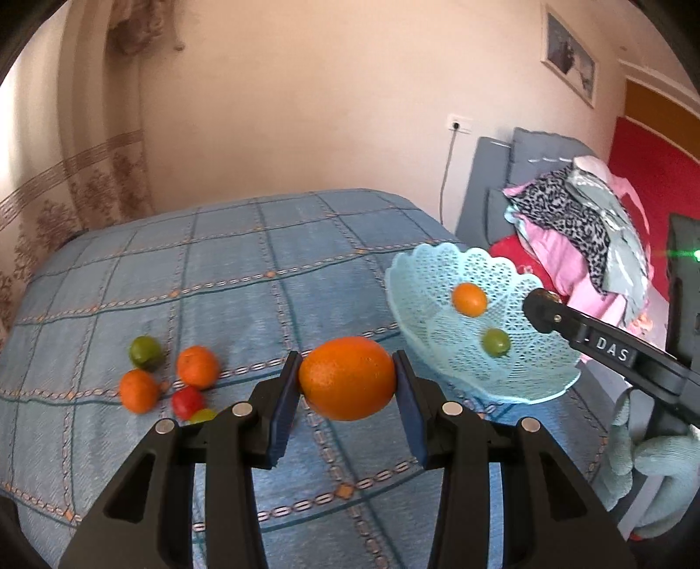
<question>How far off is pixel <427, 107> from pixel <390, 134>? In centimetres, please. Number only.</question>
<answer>26.0</answer>
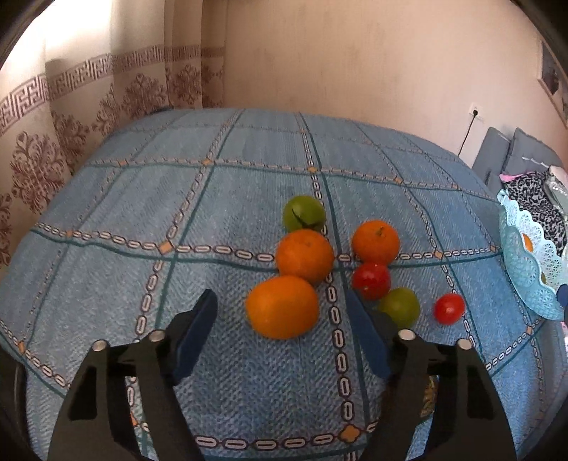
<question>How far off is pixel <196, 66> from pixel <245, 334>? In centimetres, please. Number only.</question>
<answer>78.1</answer>
